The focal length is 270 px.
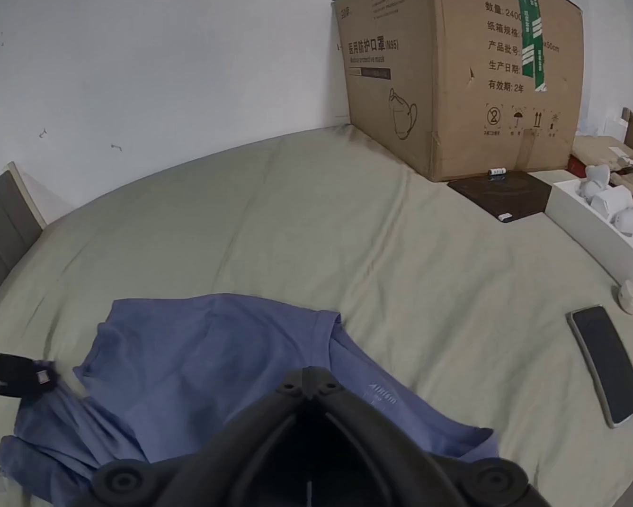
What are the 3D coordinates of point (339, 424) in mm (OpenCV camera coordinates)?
(7, 51, 70)

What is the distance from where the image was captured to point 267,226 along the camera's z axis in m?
0.462

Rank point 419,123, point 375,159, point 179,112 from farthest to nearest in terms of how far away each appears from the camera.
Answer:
point 179,112
point 375,159
point 419,123

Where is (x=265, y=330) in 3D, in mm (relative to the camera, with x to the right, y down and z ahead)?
(-56, 85, 287)

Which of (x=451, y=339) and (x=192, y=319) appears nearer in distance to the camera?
(x=451, y=339)

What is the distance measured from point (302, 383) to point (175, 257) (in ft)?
1.373

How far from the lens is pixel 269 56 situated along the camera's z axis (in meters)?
0.788

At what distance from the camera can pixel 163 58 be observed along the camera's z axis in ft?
2.269

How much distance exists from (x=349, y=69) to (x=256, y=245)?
2.535 feet

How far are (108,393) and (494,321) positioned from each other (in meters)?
0.458

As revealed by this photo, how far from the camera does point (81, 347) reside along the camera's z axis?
0.956 ft

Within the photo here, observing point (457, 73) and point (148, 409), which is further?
point (457, 73)

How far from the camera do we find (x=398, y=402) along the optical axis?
199mm

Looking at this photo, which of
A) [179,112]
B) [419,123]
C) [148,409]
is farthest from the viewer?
[179,112]

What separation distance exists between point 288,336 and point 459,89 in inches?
20.45

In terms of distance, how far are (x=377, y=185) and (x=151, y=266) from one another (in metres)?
0.462

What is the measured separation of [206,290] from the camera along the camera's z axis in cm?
35.7

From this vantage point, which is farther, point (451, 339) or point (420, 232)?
point (420, 232)

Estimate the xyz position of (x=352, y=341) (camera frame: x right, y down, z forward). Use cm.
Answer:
(3.7, 9.0, 26.5)

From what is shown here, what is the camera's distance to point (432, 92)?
430 mm

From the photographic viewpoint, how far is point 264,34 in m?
0.734

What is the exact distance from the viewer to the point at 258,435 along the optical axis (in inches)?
2.50

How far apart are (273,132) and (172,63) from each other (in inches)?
18.94
